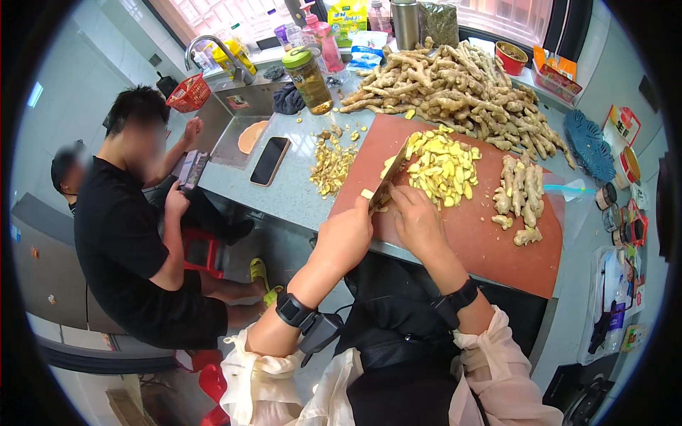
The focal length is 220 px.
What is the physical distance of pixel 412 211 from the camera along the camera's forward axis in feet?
1.13

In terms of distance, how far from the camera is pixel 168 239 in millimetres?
474

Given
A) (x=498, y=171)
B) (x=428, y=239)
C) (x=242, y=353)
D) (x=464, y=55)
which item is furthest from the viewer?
(x=464, y=55)

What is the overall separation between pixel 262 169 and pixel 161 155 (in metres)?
0.47

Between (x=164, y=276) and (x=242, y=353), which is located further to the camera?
(x=164, y=276)

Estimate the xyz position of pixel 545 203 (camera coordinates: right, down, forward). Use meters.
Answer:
(0.451, -0.009, 0.322)

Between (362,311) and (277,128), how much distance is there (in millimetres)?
582

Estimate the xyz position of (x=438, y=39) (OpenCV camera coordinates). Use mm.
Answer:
(309, -541, 490)

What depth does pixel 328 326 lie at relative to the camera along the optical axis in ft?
0.80

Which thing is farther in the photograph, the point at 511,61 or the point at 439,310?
the point at 511,61

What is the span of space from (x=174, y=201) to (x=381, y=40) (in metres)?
0.86

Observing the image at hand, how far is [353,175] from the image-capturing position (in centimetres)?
47.6

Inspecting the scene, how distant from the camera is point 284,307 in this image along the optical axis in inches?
10.22

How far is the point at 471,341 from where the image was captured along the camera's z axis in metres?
0.26

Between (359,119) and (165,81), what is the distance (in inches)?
57.81

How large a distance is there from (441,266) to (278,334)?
0.27 m

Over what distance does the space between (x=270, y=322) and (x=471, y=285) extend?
32.0cm

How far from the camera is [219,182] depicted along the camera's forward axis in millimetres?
611

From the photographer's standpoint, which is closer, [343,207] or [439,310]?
[439,310]

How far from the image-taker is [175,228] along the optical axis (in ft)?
1.69

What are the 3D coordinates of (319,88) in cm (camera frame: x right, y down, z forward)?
(-6.1, -31.8, 51.5)

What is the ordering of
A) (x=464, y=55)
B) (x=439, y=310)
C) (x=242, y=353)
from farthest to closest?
(x=464, y=55) > (x=439, y=310) > (x=242, y=353)

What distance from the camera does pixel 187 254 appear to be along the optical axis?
1.43 m
